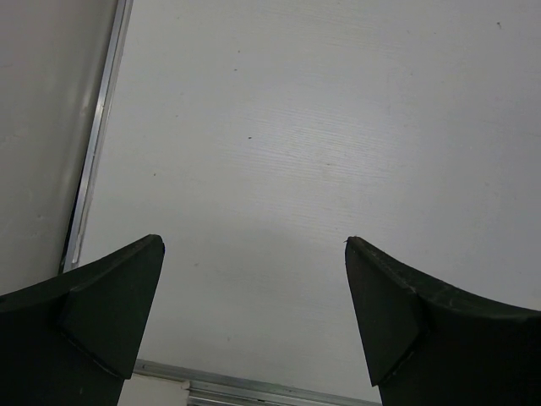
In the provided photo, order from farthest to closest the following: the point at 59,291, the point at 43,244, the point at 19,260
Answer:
the point at 43,244 > the point at 19,260 > the point at 59,291

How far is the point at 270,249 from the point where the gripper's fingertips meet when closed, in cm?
28.9

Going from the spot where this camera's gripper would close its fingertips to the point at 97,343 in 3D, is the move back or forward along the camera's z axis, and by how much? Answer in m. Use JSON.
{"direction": "back", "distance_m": 0.055}

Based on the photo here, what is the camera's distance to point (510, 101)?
44.2cm

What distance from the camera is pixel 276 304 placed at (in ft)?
1.414

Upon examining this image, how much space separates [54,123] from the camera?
0.420 metres

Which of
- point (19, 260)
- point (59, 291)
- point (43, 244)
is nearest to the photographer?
point (59, 291)

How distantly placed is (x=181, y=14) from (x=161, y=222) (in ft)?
0.938

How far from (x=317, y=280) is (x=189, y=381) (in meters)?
0.211

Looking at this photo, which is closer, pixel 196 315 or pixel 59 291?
pixel 59 291

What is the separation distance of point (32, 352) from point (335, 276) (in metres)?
0.394

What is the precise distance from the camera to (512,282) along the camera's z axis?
16.86 inches

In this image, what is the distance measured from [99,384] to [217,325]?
0.350m

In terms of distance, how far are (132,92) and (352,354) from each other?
0.454 meters

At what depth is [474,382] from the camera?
6.0 cm

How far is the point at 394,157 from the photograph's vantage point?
17.28 inches

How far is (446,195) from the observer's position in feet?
1.429

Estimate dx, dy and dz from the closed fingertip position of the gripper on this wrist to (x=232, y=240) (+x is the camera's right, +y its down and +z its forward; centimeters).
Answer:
(-3.7, 2.8, 28.7)

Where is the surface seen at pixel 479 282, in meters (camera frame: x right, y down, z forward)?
(0.281, 0.099, 0.429)

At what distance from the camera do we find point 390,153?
0.439 meters

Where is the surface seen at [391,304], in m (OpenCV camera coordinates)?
(0.036, 0.028, 0.094)

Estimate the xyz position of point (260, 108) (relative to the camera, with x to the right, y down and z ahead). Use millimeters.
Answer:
(-4, -131, 445)

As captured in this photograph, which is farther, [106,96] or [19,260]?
[106,96]

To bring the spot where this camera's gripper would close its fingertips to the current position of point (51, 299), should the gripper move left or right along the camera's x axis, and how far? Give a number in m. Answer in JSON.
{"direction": "left", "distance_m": 0.044}

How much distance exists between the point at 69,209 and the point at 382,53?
18.78 inches

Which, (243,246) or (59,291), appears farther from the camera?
(243,246)

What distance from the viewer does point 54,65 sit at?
15.94 inches
